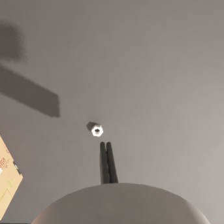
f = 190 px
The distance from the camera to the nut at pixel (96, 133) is 8 inches.
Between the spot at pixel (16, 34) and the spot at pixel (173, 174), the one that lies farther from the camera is the spot at pixel (173, 174).
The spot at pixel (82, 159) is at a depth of 8 inches.
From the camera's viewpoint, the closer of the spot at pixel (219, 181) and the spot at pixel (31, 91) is the spot at pixel (31, 91).
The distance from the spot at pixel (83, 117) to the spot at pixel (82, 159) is 2 inches.
